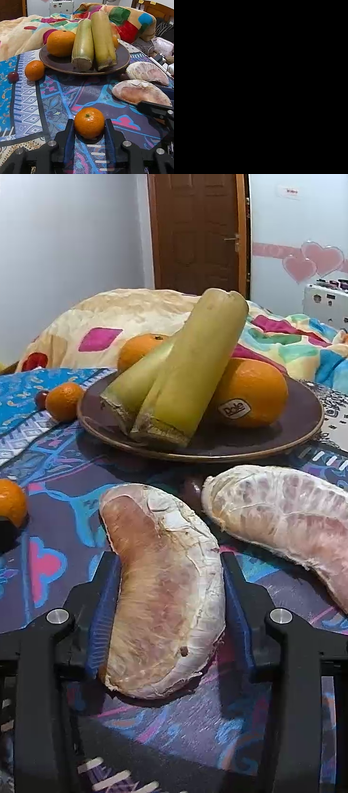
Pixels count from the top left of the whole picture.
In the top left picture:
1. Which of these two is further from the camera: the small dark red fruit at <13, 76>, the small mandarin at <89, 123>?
the small dark red fruit
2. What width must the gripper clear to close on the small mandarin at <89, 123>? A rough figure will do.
3 cm
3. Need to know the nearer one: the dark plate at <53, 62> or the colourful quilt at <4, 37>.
the dark plate
